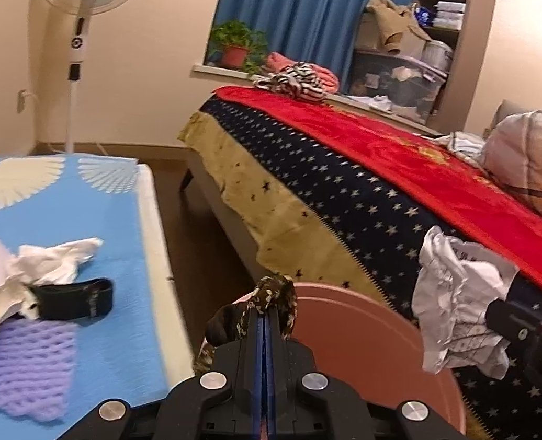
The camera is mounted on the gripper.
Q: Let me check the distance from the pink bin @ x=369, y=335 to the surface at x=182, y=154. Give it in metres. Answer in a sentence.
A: They're about 1.427 m apart.
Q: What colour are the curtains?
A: Blue
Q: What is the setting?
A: It is an indoor room with a window, curtains and a potted plant on the sill.
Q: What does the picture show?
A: A gripper holds a dark patterned scrap over a round pinkish container, between a blue-covered table and a long surface draped in patterned cloth.
